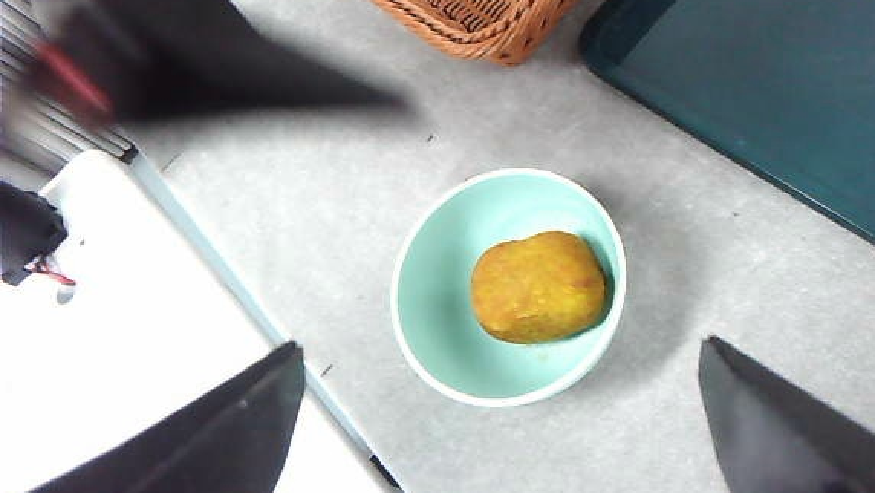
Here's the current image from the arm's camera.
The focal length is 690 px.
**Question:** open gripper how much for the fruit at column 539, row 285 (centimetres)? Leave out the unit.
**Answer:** 7

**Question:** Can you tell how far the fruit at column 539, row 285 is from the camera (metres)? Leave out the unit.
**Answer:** 0.34

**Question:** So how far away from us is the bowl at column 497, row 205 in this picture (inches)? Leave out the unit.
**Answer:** 15

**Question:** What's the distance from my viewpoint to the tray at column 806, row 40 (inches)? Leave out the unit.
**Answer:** 16

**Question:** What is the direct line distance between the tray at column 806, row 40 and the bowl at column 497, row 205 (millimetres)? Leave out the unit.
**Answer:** 200

